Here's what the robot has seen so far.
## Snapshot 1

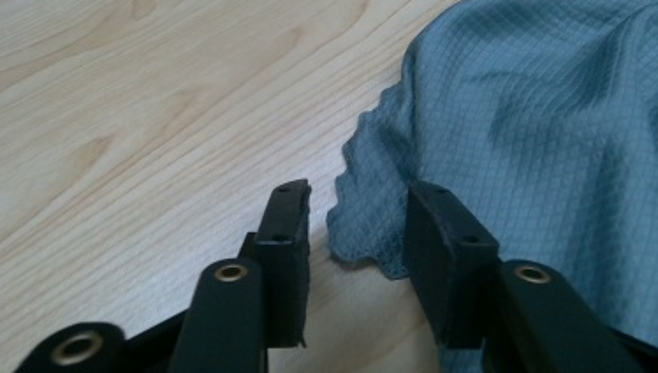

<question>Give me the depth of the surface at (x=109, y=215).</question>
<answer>Roughly 0.122 metres</answer>
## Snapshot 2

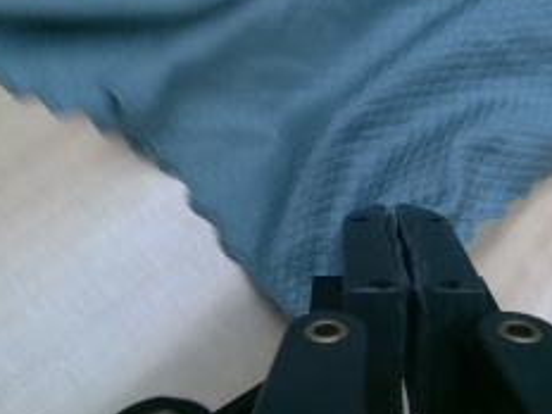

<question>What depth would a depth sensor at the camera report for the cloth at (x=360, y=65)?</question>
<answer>Roughly 0.144 metres</answer>
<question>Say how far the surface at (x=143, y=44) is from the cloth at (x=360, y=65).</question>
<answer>Roughly 0.062 metres</answer>
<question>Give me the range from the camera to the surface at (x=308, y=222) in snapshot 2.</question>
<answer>Roughly 0.113 metres</answer>
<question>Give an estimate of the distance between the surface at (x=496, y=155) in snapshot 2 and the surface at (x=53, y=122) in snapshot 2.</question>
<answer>Roughly 0.117 metres</answer>
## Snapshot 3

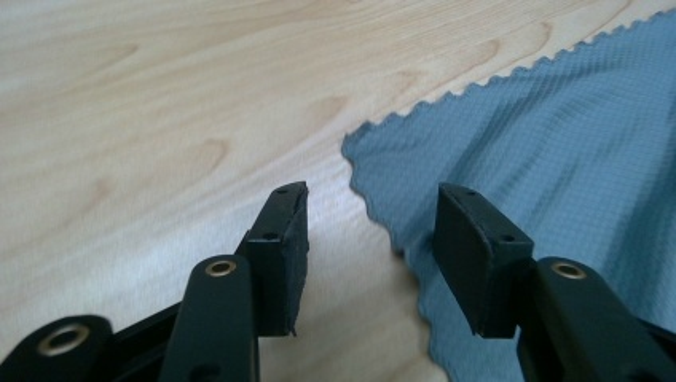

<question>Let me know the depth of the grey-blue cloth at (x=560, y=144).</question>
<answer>Roughly 0.139 metres</answer>
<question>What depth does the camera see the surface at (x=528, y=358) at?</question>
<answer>Roughly 0.066 metres</answer>
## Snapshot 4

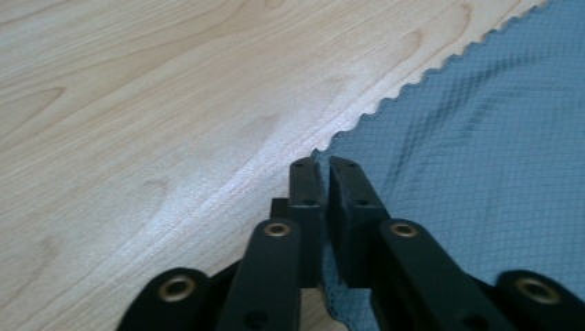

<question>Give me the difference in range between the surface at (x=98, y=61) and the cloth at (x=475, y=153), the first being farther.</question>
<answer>Roughly 0.030 metres</answer>
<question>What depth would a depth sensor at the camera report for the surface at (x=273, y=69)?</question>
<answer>Roughly 0.134 metres</answer>
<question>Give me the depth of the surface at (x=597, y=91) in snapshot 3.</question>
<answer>Roughly 0.153 metres</answer>
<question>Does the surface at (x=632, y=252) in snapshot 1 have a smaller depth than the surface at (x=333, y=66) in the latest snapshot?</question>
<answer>Yes</answer>
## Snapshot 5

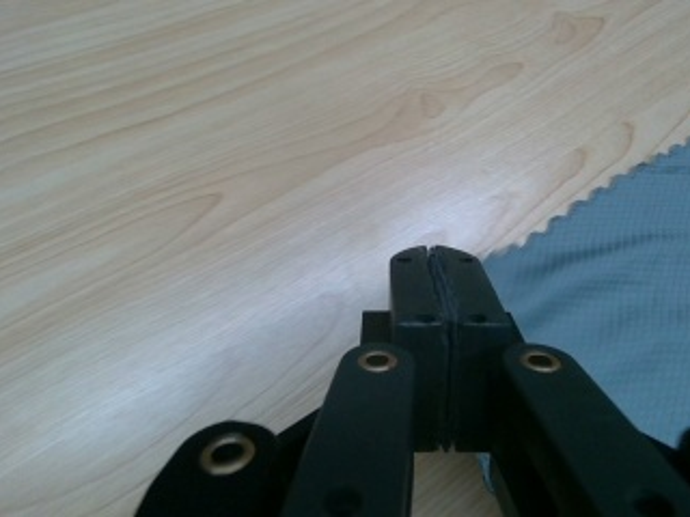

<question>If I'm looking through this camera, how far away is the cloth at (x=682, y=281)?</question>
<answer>Roughly 0.180 metres</answer>
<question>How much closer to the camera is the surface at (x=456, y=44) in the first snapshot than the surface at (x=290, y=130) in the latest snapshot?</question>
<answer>0.094 metres</answer>
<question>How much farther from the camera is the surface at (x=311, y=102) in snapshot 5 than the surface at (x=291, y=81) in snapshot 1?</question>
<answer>0.074 metres</answer>
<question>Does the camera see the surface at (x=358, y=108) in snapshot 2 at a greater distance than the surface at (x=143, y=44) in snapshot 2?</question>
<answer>No</answer>
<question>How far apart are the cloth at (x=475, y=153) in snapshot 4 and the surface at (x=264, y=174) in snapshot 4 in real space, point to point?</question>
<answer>Roughly 0.076 metres</answer>
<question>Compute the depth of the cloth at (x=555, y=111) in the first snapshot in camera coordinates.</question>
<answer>Roughly 0.101 metres</answer>
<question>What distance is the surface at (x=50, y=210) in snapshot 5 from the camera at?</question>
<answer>Roughly 0.187 metres</answer>
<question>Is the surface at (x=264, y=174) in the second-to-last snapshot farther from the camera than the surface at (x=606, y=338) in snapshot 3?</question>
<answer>Yes</answer>
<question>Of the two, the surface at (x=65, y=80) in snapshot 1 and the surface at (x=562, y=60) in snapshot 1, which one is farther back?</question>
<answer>The surface at (x=65, y=80) in snapshot 1</answer>
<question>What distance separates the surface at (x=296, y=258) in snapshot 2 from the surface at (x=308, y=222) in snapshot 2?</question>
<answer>Roughly 0.009 metres</answer>
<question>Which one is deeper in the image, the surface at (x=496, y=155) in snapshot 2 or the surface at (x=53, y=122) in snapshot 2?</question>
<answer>The surface at (x=53, y=122) in snapshot 2</answer>
